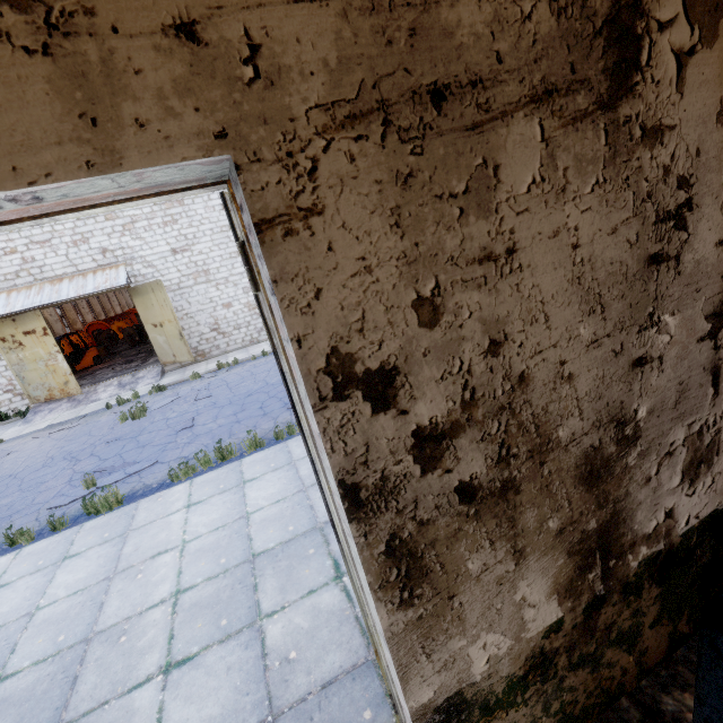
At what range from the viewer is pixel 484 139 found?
1333 mm

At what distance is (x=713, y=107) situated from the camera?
1729mm

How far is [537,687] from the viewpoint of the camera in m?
2.23

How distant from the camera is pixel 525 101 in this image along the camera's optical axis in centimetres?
136

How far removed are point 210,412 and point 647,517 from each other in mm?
10705

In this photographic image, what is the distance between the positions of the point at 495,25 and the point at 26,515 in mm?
10912

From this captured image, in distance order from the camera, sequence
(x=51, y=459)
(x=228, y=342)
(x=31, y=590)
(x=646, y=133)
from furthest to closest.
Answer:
(x=228, y=342) → (x=51, y=459) → (x=31, y=590) → (x=646, y=133)

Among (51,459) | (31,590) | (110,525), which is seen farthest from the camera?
(51,459)

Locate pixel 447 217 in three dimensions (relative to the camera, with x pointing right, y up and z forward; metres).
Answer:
(0.32, 0.54, 1.35)

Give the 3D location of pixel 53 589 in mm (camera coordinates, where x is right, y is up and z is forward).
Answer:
(-4584, -3389, 5383)

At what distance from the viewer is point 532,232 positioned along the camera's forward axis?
150 cm

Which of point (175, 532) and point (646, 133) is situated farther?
point (175, 532)

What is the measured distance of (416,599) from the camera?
5.58 ft

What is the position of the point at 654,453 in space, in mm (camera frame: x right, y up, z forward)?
(1752, -550, 2160)

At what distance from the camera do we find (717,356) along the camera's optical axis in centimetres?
219

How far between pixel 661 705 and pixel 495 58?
4123 mm

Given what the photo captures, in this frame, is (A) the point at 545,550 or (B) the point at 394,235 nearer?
(B) the point at 394,235

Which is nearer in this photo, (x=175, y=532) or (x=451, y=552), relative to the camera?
(x=451, y=552)

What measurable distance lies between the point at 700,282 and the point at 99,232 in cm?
2025

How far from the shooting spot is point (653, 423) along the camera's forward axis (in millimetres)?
2090

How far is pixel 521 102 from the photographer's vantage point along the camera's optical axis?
1.36 metres

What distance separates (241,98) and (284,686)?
14.7 ft

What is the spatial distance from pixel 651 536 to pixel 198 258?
19264 mm
